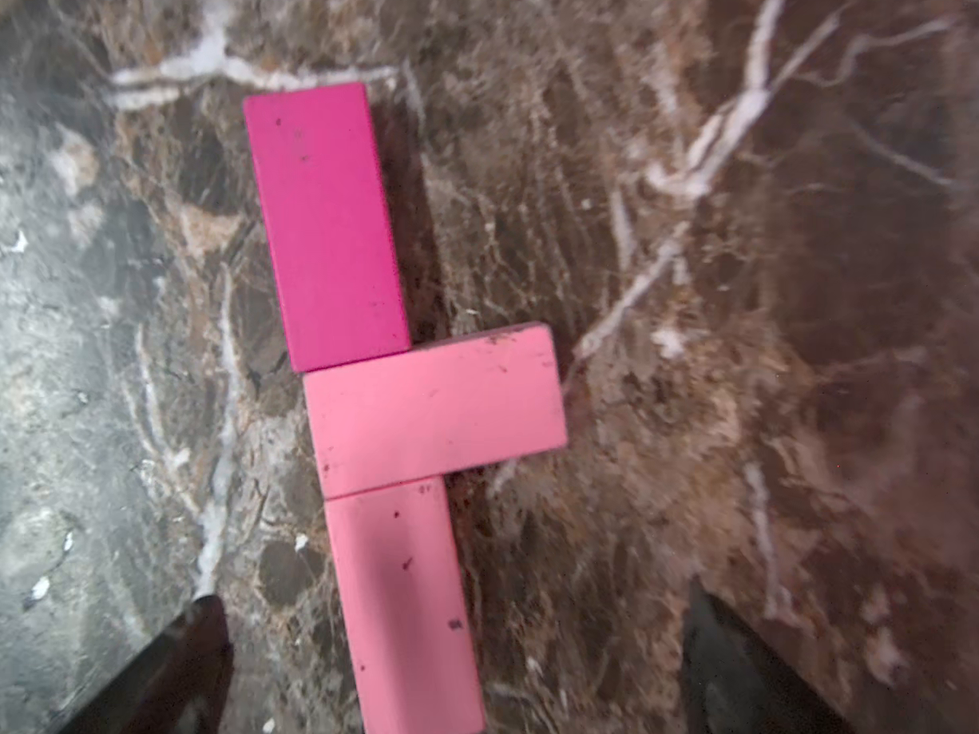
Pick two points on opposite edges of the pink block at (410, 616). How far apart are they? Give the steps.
True size ≈ 3.0 cm
Edge pixels: (345, 629), (465, 607)
Size in the image = √((465 - 345)² + (629 - 607)²) = 122 px
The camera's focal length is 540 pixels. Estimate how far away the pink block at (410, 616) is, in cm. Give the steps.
Depth = focal length · true size / size in the image = 540 · 3.0 / 122 = 13.3 cm
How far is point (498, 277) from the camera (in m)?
0.145
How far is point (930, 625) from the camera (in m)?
0.159
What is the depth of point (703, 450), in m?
0.151
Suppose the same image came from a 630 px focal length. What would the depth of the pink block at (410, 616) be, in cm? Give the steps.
Depth = focal length · true size / size in the image = 630 · 3.0 / 122 = 15.5 cm
